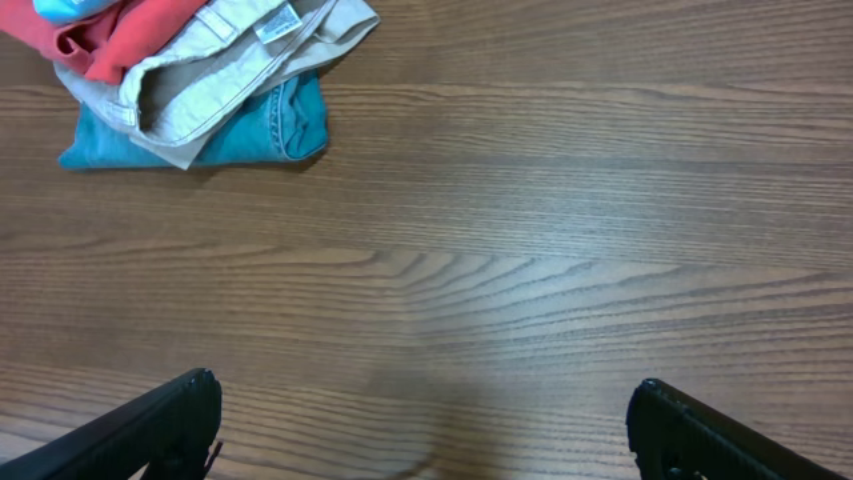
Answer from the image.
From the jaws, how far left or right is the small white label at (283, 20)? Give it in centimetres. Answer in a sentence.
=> Measured left/right from the fingertips, the small white label at (283, 20) sits 11.8cm to the left.
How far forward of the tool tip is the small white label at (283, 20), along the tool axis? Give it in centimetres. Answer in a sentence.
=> Depth-wise, along the approach, the small white label at (283, 20) lies in front of the fingers by 32.3cm.
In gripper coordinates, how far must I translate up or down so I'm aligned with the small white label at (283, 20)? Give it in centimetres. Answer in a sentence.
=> In gripper coordinates, the vertical correction needed to align with the small white label at (283, 20) is 7.9cm up.
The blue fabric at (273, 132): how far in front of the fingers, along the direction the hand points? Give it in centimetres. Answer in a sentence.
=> The approach-axis offset between the TCP and the blue fabric at (273, 132) is 30.1cm.
